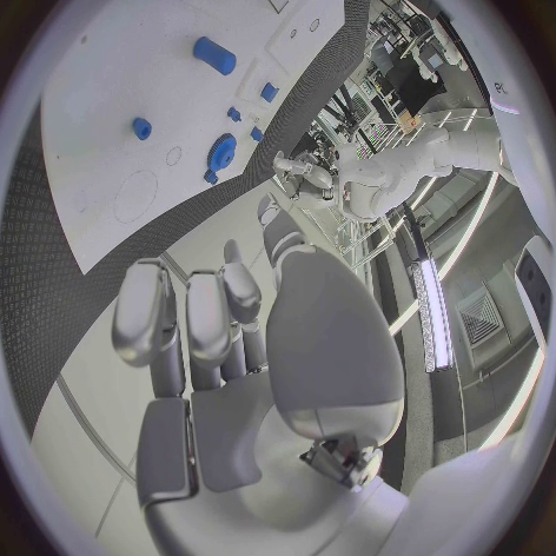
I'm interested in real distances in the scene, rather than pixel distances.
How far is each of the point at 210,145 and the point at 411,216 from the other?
33.74 inches

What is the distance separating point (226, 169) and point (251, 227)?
98.0 centimetres

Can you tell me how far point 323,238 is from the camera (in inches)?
55.23

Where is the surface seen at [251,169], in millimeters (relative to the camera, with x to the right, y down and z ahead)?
(-82, -274, 452)

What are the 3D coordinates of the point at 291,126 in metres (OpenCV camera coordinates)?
(0.048, -0.403, 0.439)

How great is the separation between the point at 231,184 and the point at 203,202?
0.112 metres

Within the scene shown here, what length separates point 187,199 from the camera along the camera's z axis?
265 mm

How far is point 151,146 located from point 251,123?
0.209 metres

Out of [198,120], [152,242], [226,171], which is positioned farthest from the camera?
[226,171]

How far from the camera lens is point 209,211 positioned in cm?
40.9

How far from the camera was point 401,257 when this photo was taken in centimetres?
255.2

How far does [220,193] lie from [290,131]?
1.011 ft

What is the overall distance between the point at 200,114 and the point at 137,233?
0.168 m

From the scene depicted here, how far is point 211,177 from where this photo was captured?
0.836 feet

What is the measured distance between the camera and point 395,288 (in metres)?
2.487

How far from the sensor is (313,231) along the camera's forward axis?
54.79 inches

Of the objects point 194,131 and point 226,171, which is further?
point 226,171

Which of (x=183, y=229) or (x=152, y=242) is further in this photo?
(x=183, y=229)

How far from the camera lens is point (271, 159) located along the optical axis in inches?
21.37

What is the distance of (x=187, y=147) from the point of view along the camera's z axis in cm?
16.8

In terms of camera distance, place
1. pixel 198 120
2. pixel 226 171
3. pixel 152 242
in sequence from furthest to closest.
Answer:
pixel 226 171, pixel 152 242, pixel 198 120

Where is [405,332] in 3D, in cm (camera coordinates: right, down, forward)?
(199.2, 67.9, 196.7)
